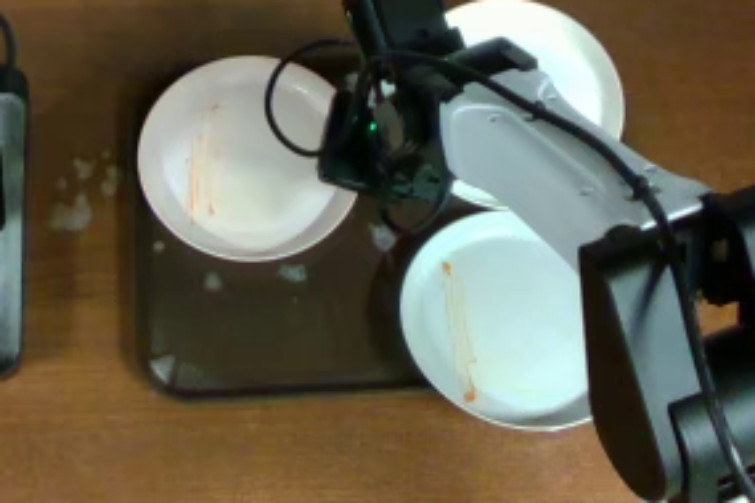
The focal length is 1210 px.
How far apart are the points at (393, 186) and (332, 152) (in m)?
0.051
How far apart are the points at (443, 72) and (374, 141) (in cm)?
14.3
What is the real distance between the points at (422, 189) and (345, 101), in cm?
8.5
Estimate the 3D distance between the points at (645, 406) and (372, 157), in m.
0.368
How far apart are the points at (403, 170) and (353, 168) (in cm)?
5.1
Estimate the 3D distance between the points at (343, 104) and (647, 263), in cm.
39.3
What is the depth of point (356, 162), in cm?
87.9
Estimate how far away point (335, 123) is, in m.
0.880
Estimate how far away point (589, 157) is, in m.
0.597
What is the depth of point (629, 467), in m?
0.562
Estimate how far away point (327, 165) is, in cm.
87.5
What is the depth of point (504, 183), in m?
0.658
